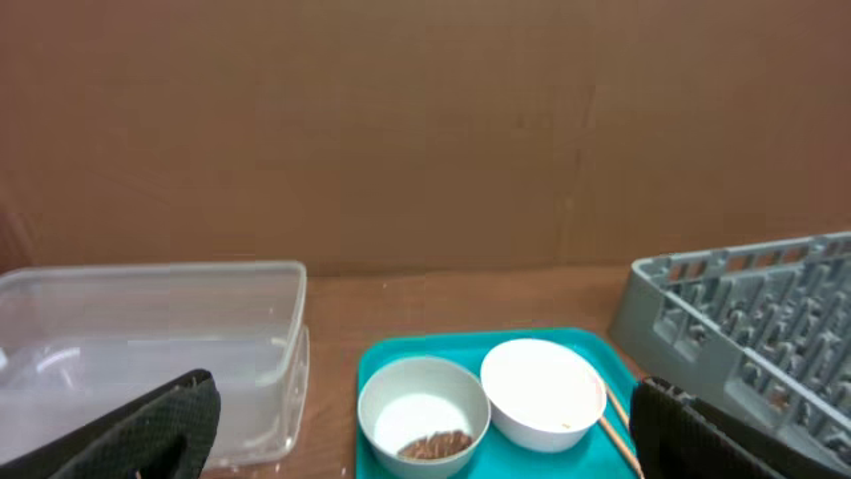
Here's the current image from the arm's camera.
Vertical direction only, in the image: which way is the teal tray @ <592, 459> from the grey dish rack @ <737, 347>, up or down? Answer: down
To get to the white bowl @ <545, 386>, does the teal tray @ <592, 459> need to travel up or down in the frame? Answer: up
In terms of width, is the white bowl @ <545, 386> smaller than 0.3 m? Answer: yes
If the robot picked up the teal tray @ <592, 459>, would it need to carry it left or right to reach the grey dish rack @ <737, 347>? Answer: right
Relative to the white bowl @ <545, 386>, tell me if the grey dish rack @ <737, 347> is right or left in the image. Answer: right
